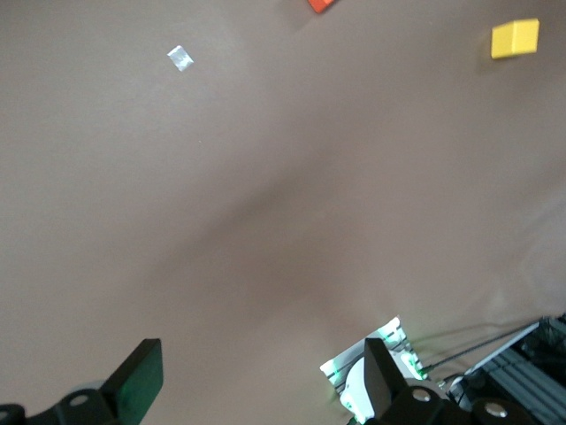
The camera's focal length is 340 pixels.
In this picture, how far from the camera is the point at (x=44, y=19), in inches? About 18.4 in from the camera.
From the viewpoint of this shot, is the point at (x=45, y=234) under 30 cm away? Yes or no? no
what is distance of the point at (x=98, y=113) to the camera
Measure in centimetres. Somewhere near 51.4 cm.
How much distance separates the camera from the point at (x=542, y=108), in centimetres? 69.0 cm or so.
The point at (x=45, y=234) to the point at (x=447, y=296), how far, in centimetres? That's roughly 79.7 cm.
